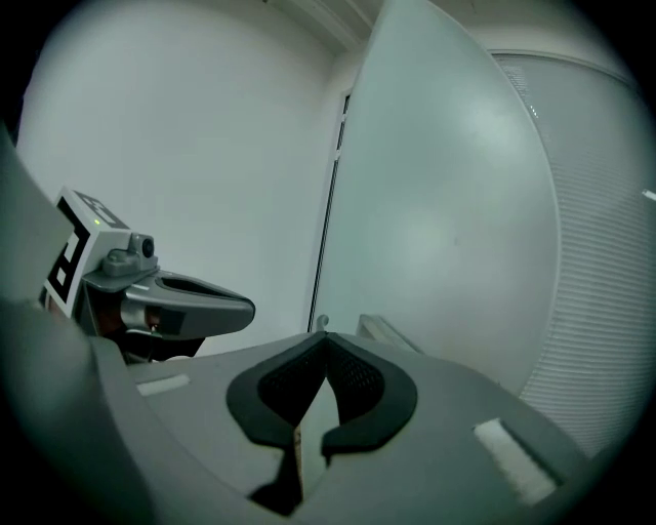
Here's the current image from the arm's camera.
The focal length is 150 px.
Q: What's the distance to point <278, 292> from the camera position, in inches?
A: approximately 33 in
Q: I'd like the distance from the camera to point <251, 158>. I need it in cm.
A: approximately 69 cm
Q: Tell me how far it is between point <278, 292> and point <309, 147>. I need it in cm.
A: approximately 88 cm
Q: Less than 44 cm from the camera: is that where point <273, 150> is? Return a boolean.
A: false
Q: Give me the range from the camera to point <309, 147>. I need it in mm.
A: approximately 811 mm
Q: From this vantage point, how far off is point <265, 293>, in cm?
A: approximately 79 cm
